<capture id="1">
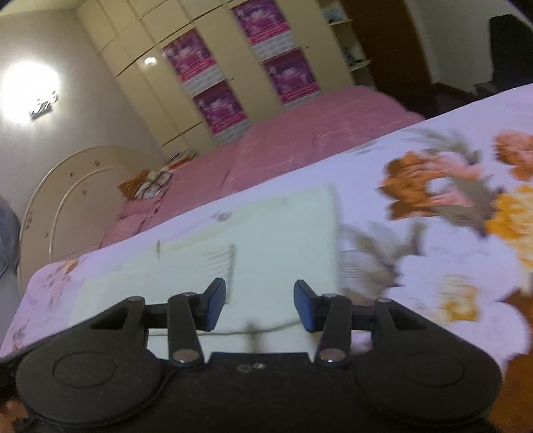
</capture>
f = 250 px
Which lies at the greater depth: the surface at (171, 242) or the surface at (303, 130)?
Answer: surface at (303, 130)
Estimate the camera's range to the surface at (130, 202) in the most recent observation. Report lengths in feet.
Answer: 6
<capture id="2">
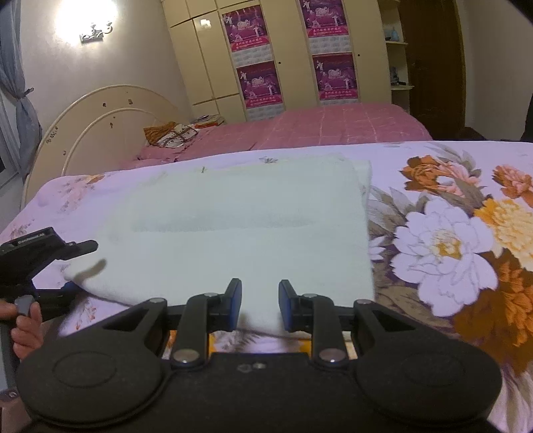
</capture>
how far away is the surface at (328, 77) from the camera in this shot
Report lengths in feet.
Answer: 7
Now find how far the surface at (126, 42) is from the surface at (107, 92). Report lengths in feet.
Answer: 2
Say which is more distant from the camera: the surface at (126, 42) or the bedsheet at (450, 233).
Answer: surface at (126, 42)
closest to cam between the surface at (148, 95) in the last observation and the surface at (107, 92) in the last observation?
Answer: surface at (107, 92) in the last observation
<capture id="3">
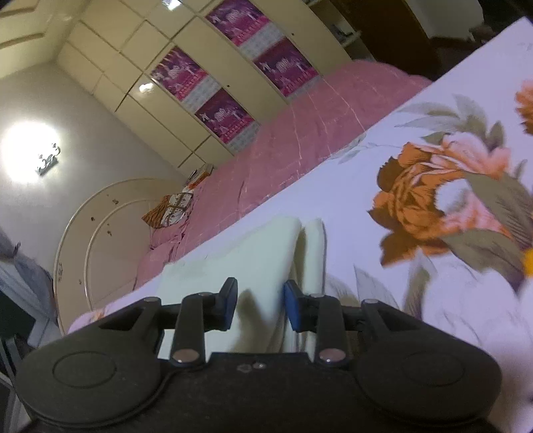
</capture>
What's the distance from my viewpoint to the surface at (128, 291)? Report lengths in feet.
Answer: 5
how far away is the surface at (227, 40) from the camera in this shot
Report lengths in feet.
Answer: 6
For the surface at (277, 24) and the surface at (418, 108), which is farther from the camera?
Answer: surface at (277, 24)
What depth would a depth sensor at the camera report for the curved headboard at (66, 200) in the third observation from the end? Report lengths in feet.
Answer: 4
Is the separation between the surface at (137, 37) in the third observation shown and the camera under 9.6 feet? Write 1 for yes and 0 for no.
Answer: 1
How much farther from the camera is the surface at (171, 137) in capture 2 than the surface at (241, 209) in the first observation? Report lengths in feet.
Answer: 5
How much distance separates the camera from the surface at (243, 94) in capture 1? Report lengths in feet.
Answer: 7
